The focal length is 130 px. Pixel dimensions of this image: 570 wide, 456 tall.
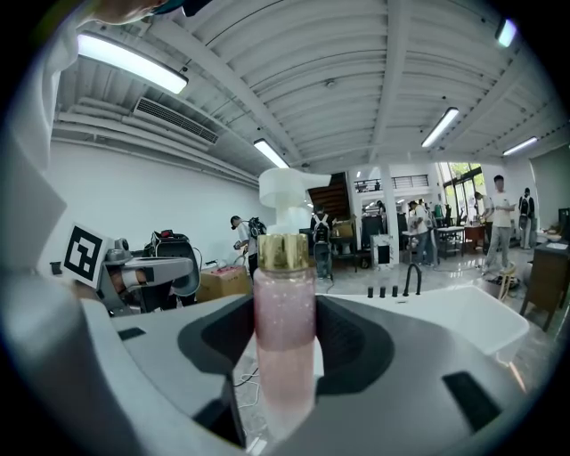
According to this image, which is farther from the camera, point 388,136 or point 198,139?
point 388,136

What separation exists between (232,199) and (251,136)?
1.509m

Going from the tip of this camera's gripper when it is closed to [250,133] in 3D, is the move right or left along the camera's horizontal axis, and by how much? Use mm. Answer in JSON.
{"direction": "left", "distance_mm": 614}

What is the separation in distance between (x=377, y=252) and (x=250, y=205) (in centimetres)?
340.0

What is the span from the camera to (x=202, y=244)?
7.356 feet

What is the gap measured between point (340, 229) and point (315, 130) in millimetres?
2354

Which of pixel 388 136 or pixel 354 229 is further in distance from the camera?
pixel 354 229

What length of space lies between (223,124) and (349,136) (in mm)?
2286

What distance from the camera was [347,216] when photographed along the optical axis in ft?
14.760

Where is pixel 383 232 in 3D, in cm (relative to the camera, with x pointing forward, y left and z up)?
(329.5, -270.0, -14.1)

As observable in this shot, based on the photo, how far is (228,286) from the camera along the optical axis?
1723mm

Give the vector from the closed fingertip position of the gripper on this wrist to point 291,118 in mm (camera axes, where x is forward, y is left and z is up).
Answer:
(1613, -72, 1749)

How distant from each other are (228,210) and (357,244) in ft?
11.361

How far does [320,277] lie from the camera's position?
284.9 cm

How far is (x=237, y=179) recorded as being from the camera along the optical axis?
297.2 centimetres

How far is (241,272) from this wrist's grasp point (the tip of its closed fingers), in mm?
2125

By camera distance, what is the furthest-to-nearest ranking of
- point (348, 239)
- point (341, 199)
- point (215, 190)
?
point (341, 199), point (348, 239), point (215, 190)

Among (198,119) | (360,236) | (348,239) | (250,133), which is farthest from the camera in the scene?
(360,236)

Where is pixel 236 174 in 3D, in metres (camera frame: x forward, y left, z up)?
(2.668, 1.100, 1.162)

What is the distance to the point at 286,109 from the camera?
5.062ft

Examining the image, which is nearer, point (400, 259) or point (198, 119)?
point (198, 119)

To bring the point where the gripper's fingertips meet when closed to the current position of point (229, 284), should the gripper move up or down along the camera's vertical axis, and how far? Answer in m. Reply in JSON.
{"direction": "down", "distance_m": 0.758}

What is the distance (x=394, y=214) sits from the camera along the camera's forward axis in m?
2.827

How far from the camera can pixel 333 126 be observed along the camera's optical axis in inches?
76.89

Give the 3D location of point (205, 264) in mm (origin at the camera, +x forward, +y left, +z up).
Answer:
(2094, 1446, -653)

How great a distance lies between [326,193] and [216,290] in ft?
14.020

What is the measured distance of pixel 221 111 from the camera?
1368 mm
